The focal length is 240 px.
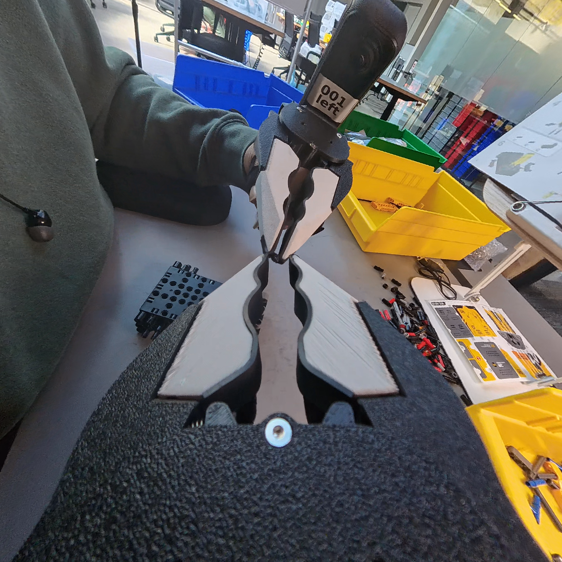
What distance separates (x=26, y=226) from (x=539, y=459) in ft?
1.682

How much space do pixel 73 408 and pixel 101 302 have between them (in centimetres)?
8.9

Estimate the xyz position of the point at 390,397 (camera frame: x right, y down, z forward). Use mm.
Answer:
(29, 31, 63)

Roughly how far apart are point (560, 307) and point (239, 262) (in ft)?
10.667

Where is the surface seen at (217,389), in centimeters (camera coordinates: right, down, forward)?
(-1.7, 3.0, 6.4)

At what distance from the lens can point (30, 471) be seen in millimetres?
142

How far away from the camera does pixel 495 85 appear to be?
3700 mm

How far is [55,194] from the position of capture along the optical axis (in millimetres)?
185

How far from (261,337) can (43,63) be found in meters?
0.293

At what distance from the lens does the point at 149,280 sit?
247 mm

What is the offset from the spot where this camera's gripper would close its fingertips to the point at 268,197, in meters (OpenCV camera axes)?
(-0.009, -0.045, 0.015)

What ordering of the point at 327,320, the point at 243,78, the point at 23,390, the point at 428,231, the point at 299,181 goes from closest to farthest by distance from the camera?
the point at 327,320
the point at 23,390
the point at 299,181
the point at 428,231
the point at 243,78

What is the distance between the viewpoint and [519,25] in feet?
11.332

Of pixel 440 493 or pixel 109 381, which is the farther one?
pixel 109 381

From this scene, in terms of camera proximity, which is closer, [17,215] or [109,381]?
[17,215]

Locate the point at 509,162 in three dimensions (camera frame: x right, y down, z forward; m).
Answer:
(0.294, -0.153, 0.304)

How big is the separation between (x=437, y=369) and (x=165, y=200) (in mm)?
405

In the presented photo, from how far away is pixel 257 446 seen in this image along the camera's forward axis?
0.049m

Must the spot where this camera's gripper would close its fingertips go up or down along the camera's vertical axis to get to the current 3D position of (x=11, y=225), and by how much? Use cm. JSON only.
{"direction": "up", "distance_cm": 2.1}

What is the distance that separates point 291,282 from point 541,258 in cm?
277.0

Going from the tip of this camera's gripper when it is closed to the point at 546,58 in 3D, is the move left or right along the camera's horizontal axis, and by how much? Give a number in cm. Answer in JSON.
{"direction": "right", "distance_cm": 359.1}

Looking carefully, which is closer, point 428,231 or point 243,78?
point 428,231

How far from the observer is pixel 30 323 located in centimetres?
15.1

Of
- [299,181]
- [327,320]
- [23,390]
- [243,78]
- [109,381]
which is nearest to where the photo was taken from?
[327,320]

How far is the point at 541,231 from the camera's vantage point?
0.820 feet

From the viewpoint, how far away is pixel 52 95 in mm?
193

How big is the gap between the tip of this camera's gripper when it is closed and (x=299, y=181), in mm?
110
